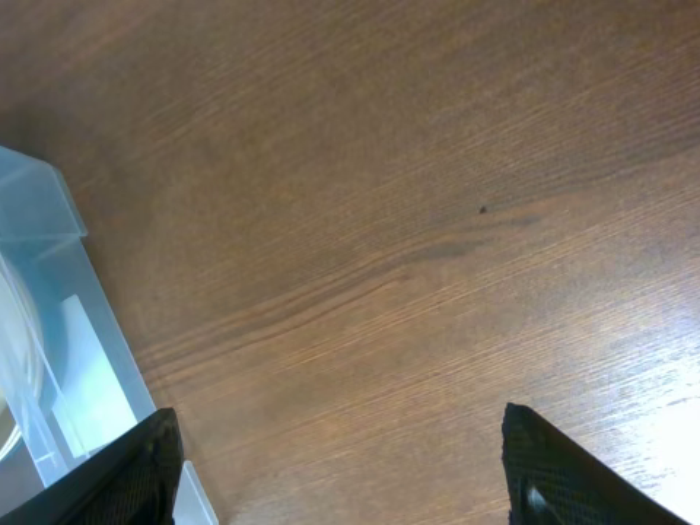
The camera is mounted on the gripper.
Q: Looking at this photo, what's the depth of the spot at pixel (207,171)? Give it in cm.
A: 36 cm
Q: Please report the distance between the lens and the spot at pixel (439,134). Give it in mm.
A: 339 mm
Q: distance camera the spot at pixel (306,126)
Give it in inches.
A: 14 in
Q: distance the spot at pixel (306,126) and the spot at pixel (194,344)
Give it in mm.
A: 192 mm
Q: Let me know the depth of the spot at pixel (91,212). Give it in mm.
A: 379 mm
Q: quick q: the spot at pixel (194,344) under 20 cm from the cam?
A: No
